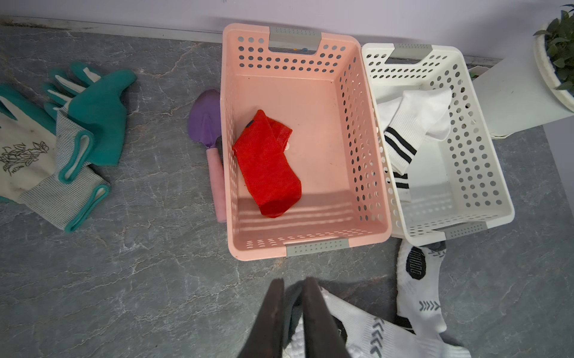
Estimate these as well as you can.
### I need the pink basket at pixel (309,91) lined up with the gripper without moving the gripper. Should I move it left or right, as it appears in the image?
left

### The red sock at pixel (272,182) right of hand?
no

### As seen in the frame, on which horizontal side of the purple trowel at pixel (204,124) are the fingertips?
right

